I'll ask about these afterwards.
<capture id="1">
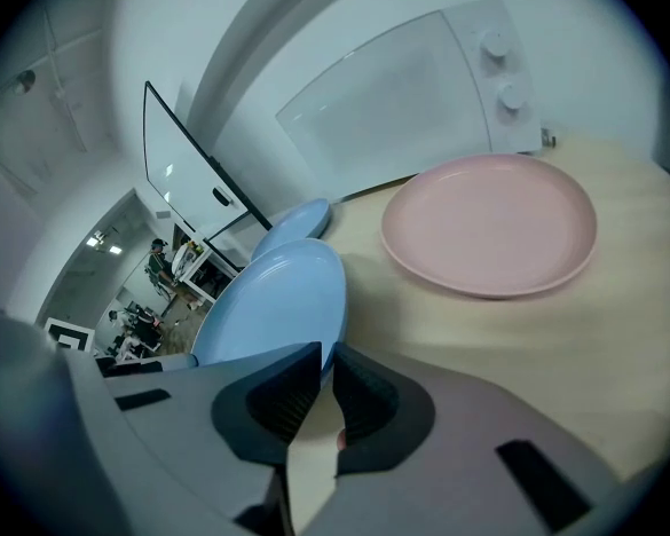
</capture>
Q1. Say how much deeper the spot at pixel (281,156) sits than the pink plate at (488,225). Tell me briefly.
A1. By about 0.648 meters.

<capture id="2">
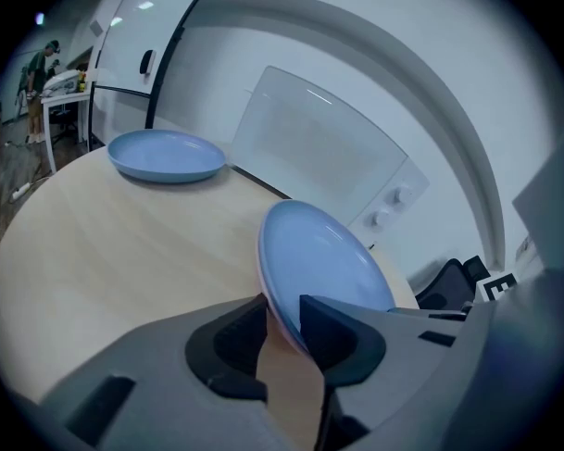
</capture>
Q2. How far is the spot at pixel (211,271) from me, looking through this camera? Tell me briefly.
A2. Looks like 0.147 meters.

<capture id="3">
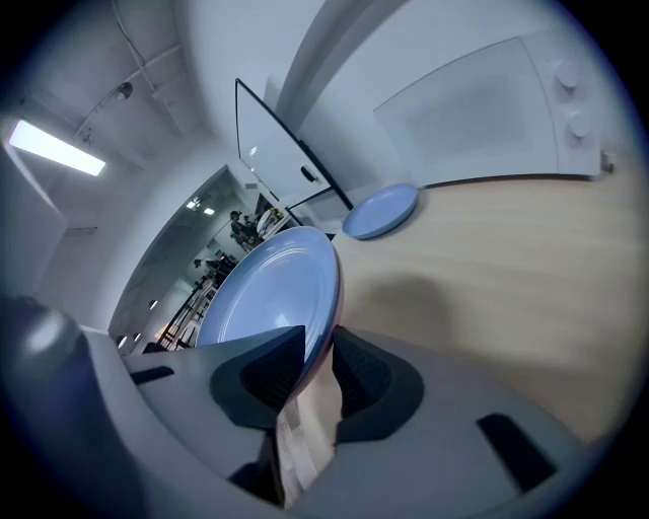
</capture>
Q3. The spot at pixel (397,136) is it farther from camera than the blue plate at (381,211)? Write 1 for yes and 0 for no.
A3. 0

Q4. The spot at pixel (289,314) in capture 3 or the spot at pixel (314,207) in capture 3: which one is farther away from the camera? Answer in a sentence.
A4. The more distant is the spot at pixel (314,207) in capture 3.

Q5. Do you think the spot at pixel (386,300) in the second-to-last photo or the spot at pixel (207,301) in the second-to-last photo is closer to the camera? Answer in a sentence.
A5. The spot at pixel (207,301) in the second-to-last photo is closer to the camera.

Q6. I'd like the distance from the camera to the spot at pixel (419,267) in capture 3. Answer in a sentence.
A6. It's 0.241 meters away.

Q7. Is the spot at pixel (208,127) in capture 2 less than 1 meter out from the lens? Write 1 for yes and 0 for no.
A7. 1

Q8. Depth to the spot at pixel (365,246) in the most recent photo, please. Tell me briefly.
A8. 0.390 meters from the camera.

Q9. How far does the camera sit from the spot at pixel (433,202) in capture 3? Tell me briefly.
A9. About 0.313 meters from the camera.

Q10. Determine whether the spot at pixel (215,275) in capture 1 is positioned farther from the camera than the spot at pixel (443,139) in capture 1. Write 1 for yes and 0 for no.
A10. 1

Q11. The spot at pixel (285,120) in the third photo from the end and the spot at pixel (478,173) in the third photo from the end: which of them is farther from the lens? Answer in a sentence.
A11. The spot at pixel (285,120) in the third photo from the end is farther.

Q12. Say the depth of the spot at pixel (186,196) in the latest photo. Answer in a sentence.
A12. The spot at pixel (186,196) in the latest photo sits about 1.990 meters away.

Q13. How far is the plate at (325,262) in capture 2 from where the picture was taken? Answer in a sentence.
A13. The plate at (325,262) in capture 2 sits about 0.183 meters away.

